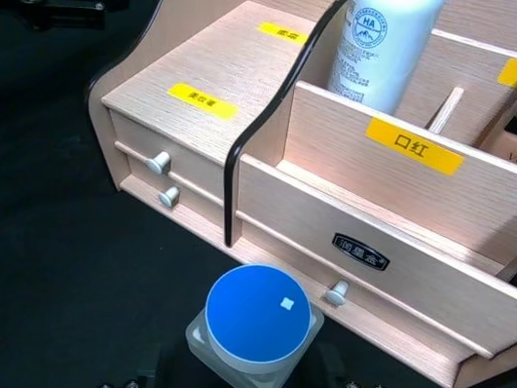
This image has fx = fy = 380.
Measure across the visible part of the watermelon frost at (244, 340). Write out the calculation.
Physical size ≈ 6.8 cm
Edge pixels: (220, 376), (288, 275)
Size in pixels = √((288 - 220)² + (376 - 275)²) = 122 px
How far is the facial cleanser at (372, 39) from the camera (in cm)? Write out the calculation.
Physical size ≈ 4.2 cm
Edge pixels: (343, 28), (419, 58)
Size in pixels = √((419 - 343)² + (58 - 28)²) = 82 px
Distance from the camera = focal length · physical size / size in pixels = 380 · 4.2 / 82 = 19.5 cm
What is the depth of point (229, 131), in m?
0.23
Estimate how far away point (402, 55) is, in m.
0.19
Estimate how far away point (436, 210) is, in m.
0.22
